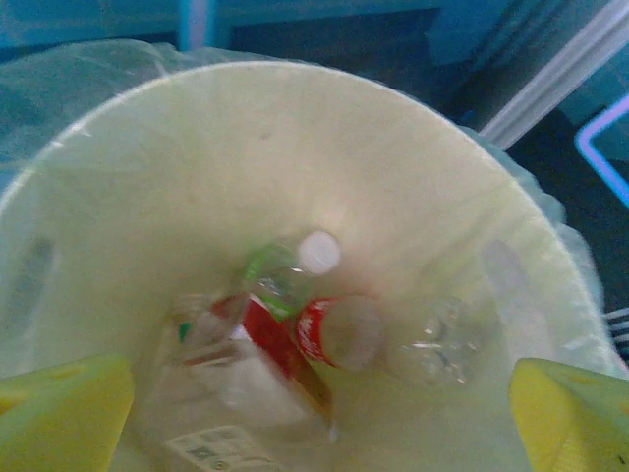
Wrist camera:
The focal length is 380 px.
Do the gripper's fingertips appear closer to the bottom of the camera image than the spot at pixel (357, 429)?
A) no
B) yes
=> A
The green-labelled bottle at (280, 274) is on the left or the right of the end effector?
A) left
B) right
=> A
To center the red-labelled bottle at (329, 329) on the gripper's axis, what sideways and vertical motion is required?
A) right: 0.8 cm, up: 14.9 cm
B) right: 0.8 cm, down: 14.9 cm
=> B
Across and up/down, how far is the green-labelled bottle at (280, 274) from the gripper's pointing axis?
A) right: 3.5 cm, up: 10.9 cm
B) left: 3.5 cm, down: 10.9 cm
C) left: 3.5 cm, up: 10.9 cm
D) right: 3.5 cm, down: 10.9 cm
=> B
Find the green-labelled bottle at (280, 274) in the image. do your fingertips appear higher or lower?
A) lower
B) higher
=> A
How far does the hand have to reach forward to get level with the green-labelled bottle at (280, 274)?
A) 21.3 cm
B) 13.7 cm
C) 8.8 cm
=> A
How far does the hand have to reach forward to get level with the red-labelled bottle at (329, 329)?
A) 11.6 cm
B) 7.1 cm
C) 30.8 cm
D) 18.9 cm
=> D
